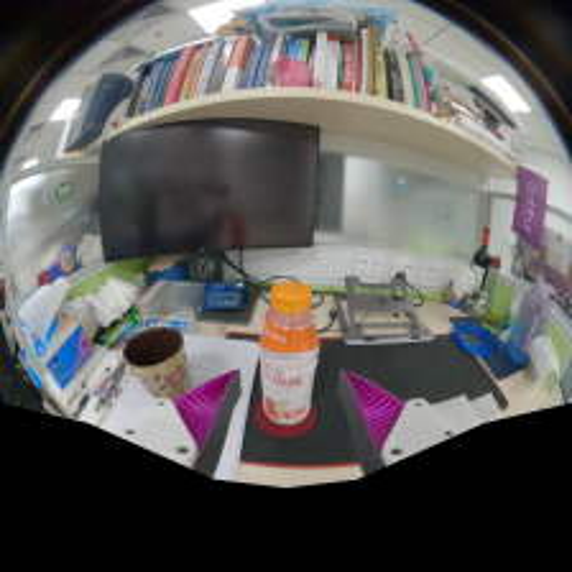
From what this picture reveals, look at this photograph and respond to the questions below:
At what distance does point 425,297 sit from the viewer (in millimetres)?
639

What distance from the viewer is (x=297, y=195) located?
502mm

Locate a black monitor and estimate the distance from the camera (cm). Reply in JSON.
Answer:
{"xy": [210, 187], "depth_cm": 44.3}

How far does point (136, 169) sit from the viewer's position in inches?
14.21

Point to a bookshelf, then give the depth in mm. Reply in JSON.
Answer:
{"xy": [307, 108], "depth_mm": 333}

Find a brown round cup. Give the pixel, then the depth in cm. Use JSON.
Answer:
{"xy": [154, 356], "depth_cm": 28.1}

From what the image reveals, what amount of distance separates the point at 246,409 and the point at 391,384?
24.5 cm

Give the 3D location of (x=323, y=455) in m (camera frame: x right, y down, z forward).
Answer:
(0.045, 0.216, 0.217)

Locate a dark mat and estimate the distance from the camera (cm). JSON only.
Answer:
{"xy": [440, 374], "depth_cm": 33.4}

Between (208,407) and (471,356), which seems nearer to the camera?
(208,407)

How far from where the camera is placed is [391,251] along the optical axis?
24.08 inches

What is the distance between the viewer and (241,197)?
0.473 metres

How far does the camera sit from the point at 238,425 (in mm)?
248

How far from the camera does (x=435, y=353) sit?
0.392 m

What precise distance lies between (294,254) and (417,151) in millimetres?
503

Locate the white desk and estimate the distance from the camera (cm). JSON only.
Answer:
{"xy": [269, 473], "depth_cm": 19.1}

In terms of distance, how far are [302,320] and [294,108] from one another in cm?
40.5

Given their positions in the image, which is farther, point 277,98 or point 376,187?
point 376,187

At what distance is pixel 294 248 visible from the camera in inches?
24.17

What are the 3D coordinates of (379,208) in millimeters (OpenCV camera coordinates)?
(265, -222, 581)

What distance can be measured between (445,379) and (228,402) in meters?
0.414

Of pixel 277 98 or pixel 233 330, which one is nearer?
pixel 277 98
